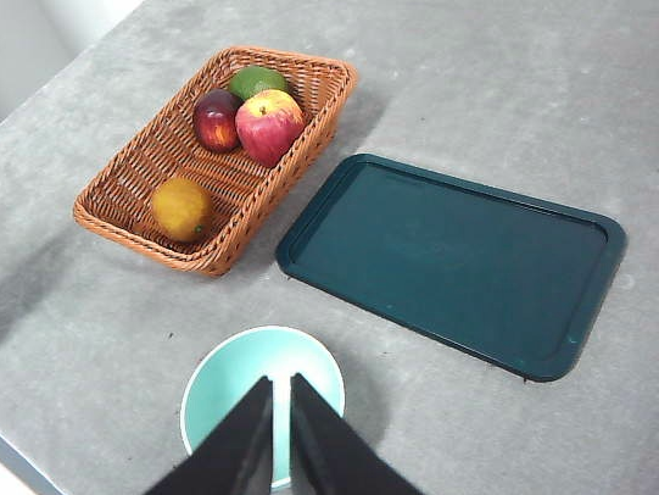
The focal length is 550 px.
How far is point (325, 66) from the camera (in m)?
0.596
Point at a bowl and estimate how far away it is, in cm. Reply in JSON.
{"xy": [227, 391], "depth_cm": 42.9}
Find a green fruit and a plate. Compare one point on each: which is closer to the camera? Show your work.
Green fruit: pixel (256, 79), depth ≈ 60.9 cm
Plate: pixel (452, 257), depth ≈ 48.1 cm
Depths: 48.1 < 60.9
Closer to the camera: plate
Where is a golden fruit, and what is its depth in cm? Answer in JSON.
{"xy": [180, 205], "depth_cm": 54.4}
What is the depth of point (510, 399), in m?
0.402
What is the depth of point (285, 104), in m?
0.557
